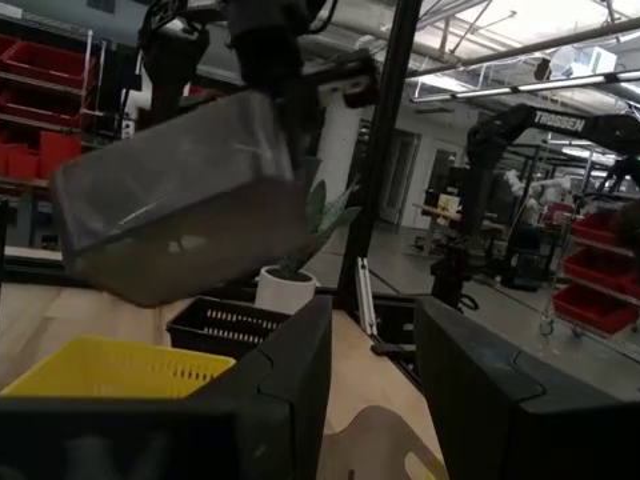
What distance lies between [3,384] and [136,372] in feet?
0.479

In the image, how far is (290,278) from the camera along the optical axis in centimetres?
73.2

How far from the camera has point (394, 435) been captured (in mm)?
453

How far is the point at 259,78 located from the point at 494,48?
15.535 ft

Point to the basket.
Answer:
(178,200)

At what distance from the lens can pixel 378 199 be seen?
2.594 feet

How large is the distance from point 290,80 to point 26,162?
2.435 m

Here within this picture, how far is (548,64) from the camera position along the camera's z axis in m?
4.346

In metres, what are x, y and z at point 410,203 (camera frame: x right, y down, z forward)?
(0.999, -0.403, 4.739)

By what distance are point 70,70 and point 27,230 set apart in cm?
162.0

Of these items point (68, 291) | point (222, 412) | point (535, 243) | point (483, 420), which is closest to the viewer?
point (222, 412)

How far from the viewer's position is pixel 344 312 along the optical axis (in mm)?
816

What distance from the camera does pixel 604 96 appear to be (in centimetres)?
447.2

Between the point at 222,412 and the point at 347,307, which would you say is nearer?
the point at 222,412

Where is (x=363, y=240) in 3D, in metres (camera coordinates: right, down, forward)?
(0.081, 0.002, 0.798)

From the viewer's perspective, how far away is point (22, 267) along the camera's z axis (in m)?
0.683

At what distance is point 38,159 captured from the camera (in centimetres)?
228.0

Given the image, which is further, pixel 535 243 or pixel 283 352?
pixel 535 243
